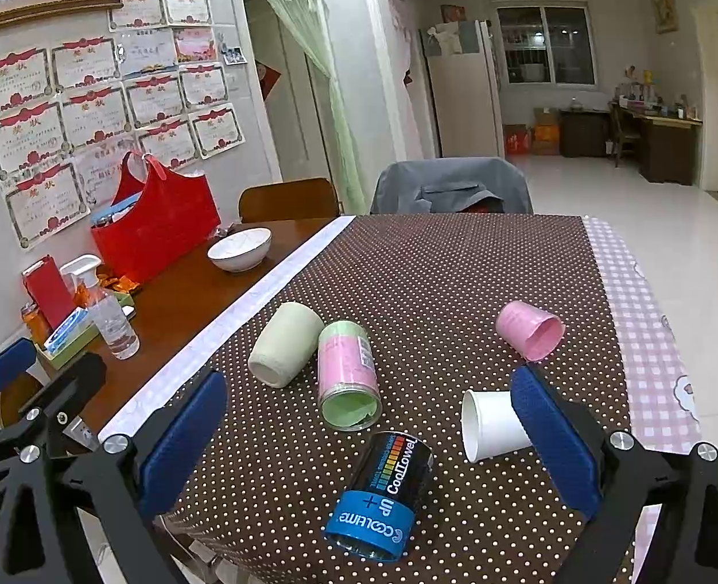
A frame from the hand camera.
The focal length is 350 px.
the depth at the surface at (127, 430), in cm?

I'd estimate 41.7 cm.

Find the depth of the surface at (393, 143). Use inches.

Its depth is about 93.6 in.

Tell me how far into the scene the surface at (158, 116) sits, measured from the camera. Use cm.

That's 104.7 cm.

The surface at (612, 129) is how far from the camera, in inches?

I'd estimate 128.6 in.

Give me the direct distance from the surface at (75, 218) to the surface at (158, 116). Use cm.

I get 49.9 cm.

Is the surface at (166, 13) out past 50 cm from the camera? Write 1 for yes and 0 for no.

1

